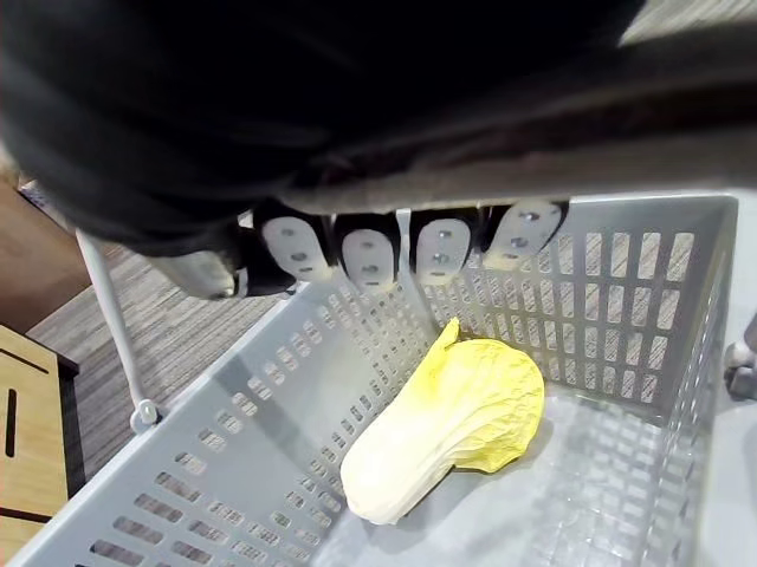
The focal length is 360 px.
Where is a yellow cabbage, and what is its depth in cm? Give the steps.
Pixel: (445, 431)
Edges: (379, 523), (516, 350)
Span in pixels = sqrt((516 - 379)^2 + (523 - 350)^2) = 221 px
Physical span: about 16.7 cm
Depth = focal length * physical span / span in pixels = 360 * 16.7 / 221 = 27.2 cm
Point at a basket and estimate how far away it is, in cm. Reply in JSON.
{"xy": [662, 295], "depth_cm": 20.8}
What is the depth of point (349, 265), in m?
0.092
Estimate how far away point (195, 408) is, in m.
0.203
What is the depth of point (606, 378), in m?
0.270
